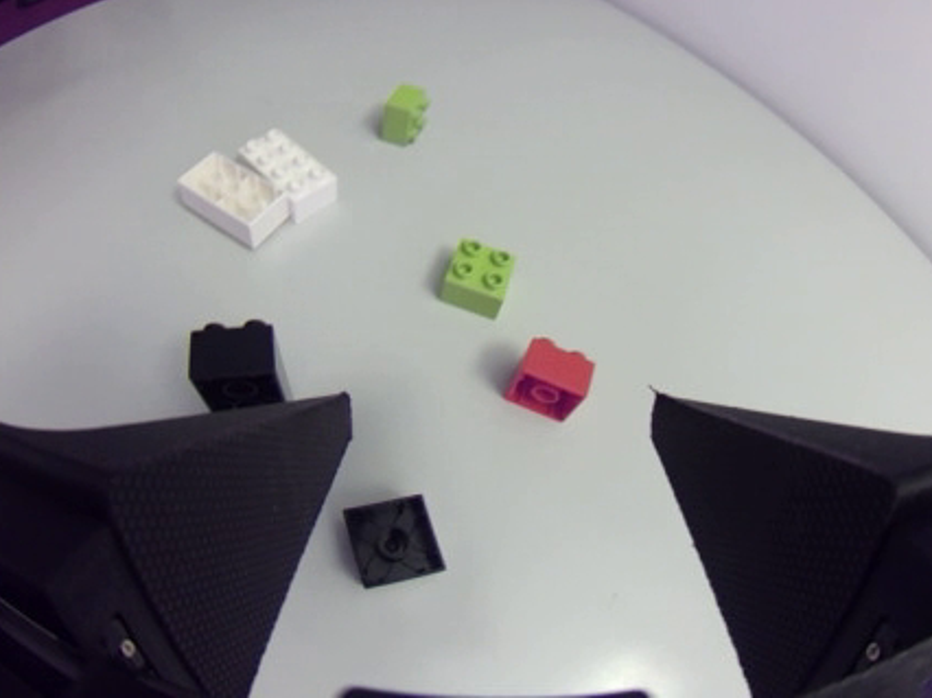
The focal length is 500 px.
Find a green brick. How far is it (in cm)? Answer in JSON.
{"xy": [480, 263], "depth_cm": 25.8}
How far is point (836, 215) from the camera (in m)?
0.455
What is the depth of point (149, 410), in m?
0.179
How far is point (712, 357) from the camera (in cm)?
28.5
